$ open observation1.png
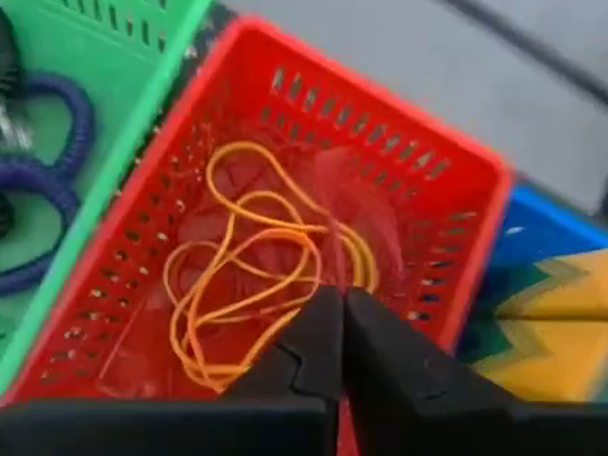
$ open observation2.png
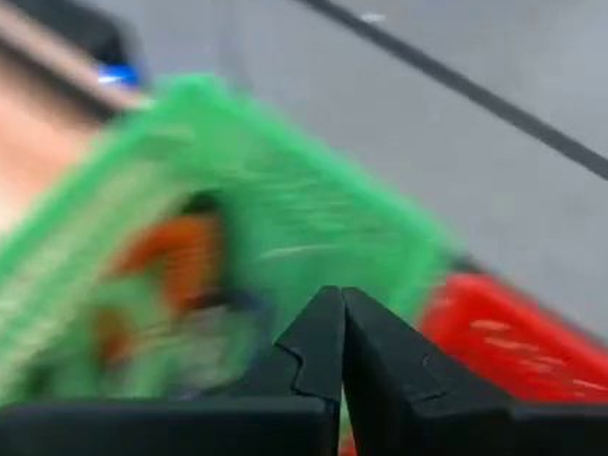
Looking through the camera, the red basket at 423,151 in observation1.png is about 6.9 in away.
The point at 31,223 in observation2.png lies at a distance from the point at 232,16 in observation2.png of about 54.9 in.
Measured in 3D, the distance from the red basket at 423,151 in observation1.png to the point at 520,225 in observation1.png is 1.8 in.
